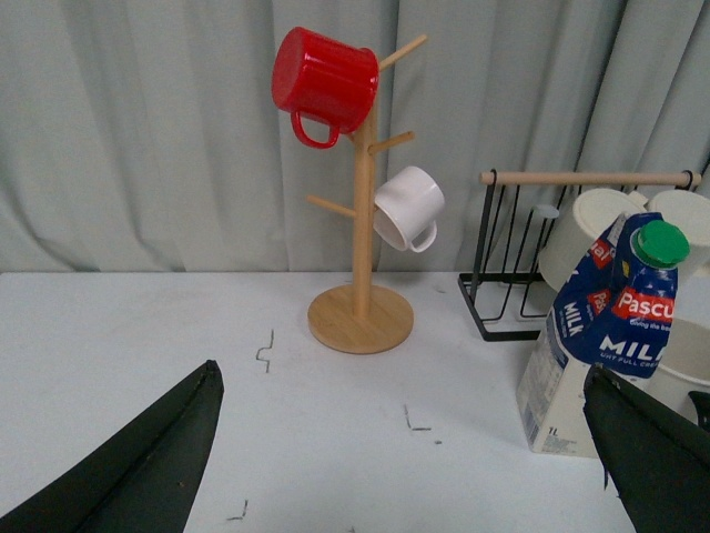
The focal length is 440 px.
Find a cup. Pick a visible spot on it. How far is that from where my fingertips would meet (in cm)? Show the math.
Where the fingertips would meet: pixel (393, 366), depth ≈ 10.2 cm
Cup: pixel (324, 78), depth ≈ 34.8 cm
Forward = object depth - fingertip depth = 34.8 - 10.2 = 24.6 cm
Right of the fingertips ≈ -3.3 cm
Down from the fingertips ≈ -17.5 cm
Straight-line distance = sqrt(forward^2 + right^2 + down^2) = sqrt(24.6^2 + (-3.3)^2 + (-17.5)^2) = 30.4 cm
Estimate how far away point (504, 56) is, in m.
0.469
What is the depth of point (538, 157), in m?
0.530
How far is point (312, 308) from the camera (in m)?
0.535
